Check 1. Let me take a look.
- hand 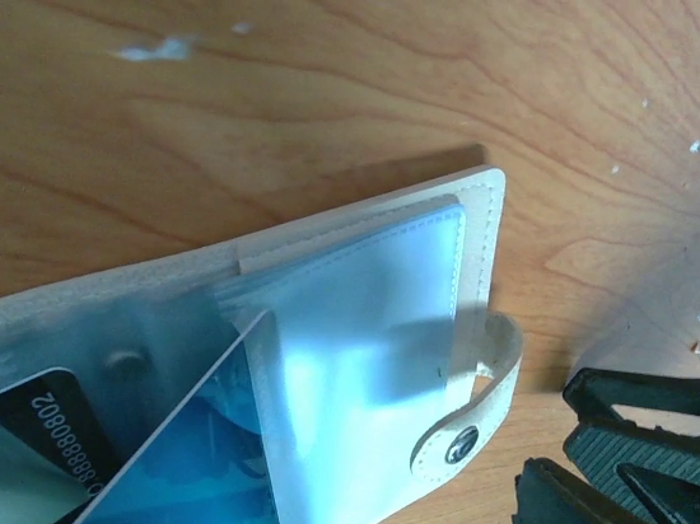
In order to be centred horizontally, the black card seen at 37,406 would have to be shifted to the right.
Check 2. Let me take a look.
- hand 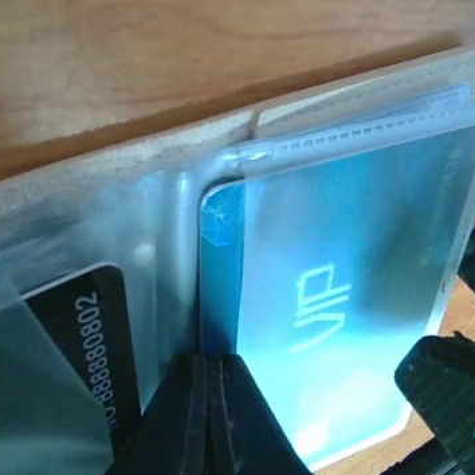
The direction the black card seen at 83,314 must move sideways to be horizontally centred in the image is right.
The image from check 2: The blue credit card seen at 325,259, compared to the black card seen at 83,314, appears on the right side in the image.
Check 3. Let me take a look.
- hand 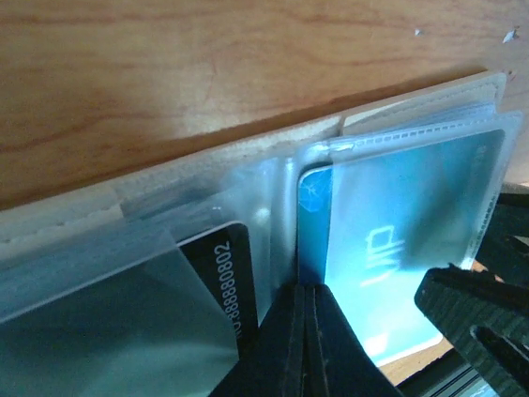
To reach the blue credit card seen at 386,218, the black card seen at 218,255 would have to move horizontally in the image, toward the right.
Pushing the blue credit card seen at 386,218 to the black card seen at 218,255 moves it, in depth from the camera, closer
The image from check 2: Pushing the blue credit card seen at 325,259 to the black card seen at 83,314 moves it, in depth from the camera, closer
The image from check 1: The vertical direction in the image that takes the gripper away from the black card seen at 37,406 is down.
